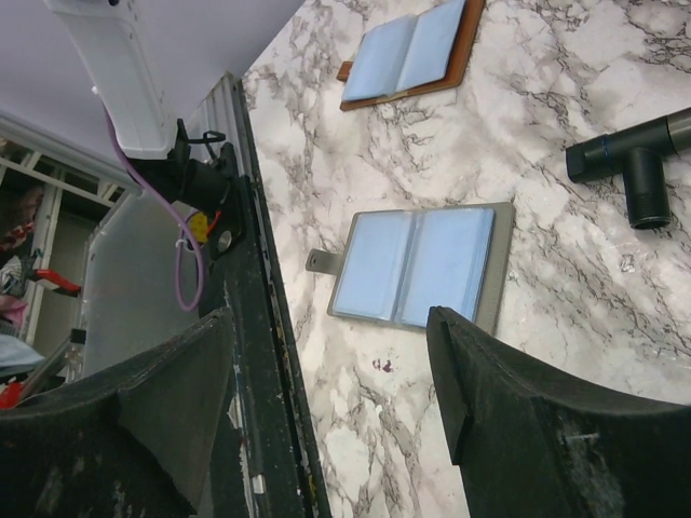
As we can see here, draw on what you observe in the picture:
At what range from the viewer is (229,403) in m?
0.457

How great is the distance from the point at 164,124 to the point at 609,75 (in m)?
0.421

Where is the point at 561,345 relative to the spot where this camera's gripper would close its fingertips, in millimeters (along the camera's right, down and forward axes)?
(138, 33, 112)

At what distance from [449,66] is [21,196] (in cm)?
305.9

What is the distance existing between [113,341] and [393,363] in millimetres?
593

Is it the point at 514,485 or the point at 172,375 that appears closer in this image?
the point at 514,485

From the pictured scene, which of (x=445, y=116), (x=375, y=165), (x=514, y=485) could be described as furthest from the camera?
(x=375, y=165)

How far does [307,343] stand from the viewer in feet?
1.353

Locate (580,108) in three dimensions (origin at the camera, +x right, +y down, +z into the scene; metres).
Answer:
(0.166, -0.110, 0.301)

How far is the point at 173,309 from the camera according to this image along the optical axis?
2.020 ft

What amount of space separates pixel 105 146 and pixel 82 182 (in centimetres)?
222.1

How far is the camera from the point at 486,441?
9.3cm

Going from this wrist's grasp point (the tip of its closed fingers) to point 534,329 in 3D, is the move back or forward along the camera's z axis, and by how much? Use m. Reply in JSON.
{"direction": "forward", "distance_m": 0.126}

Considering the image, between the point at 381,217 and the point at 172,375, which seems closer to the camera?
the point at 172,375

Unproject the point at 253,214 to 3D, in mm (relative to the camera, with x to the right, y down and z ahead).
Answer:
(-124, -62, 550)

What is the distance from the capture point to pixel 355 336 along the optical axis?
0.374m

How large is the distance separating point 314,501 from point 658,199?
1.085 ft

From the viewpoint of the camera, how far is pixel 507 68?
354 mm

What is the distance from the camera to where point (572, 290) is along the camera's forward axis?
0.267 metres

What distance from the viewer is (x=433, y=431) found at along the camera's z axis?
299 millimetres

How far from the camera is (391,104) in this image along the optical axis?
43.9cm

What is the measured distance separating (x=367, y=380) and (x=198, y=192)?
35.9 cm

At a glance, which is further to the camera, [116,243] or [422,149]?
[116,243]

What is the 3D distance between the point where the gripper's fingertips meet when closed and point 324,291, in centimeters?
27.0

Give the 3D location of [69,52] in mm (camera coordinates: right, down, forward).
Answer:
(-444, -334, 665)

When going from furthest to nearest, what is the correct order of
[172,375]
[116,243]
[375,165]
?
[116,243]
[375,165]
[172,375]

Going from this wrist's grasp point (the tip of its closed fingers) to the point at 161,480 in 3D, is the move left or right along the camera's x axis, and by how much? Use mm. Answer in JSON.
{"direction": "left", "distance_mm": 35}
